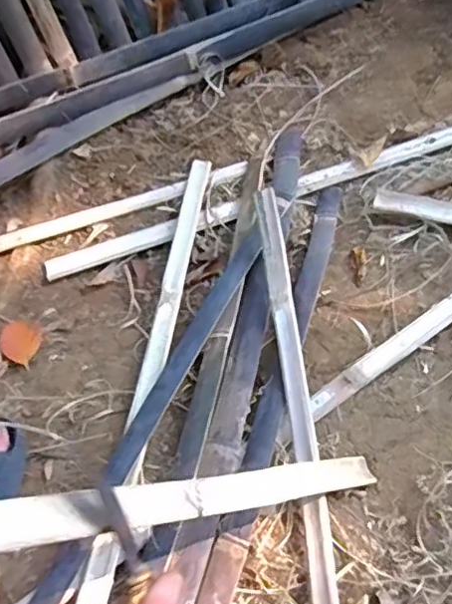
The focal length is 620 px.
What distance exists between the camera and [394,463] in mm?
720

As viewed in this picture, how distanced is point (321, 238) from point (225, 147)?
0.249m

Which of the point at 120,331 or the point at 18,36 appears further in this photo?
the point at 18,36

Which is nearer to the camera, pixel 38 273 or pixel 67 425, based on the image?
pixel 67 425

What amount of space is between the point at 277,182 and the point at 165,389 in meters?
0.389

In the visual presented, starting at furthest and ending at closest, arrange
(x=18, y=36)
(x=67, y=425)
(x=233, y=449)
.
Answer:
(x=18, y=36), (x=67, y=425), (x=233, y=449)

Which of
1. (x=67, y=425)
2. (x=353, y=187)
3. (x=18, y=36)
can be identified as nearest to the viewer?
(x=67, y=425)

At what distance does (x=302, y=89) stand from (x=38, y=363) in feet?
2.048

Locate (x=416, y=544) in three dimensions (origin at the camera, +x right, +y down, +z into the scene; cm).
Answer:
(21.5, 27.5, 66.7)

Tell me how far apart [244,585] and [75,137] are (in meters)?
0.747

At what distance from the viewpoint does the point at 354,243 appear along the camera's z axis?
0.917 metres

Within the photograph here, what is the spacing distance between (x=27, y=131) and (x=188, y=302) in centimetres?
42.4

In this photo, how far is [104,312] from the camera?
92.2cm

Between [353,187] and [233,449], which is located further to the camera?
[353,187]

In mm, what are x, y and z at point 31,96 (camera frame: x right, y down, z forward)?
(-315, -339, 1094)

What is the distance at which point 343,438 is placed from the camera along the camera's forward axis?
748 millimetres

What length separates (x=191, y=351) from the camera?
0.811 meters

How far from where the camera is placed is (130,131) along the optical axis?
1.075m

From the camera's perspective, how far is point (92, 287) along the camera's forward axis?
37.53 inches

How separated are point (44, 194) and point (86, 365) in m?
0.313

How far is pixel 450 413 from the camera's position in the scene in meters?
0.747

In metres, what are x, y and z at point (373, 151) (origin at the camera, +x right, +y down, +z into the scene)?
(0.242, -0.245, 0.985)

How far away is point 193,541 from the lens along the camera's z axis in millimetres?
685
